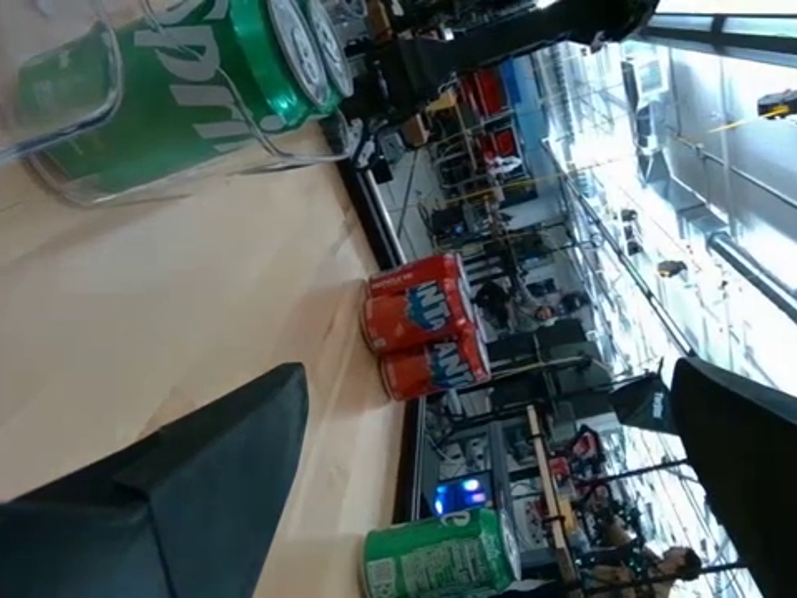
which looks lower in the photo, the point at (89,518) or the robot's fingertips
the point at (89,518)
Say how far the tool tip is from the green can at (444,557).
37.3 cm
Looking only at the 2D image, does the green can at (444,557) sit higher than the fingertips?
no
